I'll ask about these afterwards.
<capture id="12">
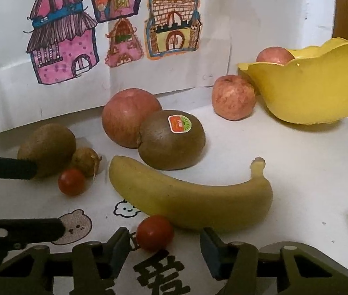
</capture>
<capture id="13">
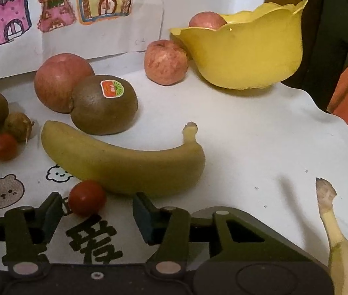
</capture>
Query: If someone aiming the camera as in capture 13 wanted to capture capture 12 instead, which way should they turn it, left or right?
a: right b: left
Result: b
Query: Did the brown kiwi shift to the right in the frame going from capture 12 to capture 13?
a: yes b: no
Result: b
